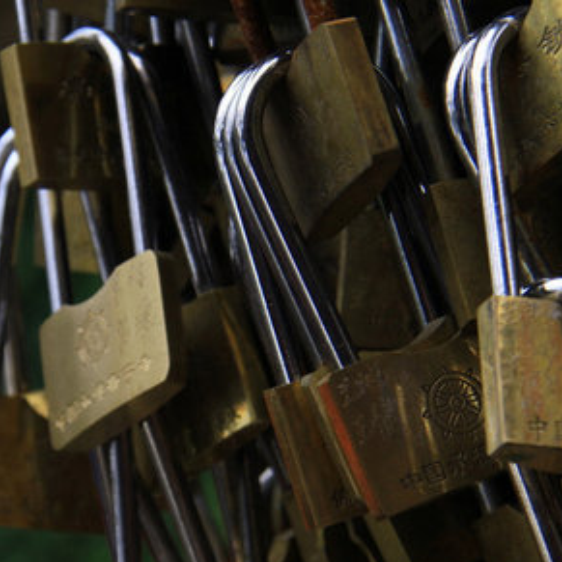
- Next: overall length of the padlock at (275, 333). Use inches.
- 4.4 in
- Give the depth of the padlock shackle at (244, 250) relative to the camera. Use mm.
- 515 mm
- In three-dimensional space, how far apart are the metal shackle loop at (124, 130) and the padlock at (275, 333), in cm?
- 8.1 cm
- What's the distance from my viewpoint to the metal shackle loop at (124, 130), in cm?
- 55.4 cm
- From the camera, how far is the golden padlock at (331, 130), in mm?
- 493 mm
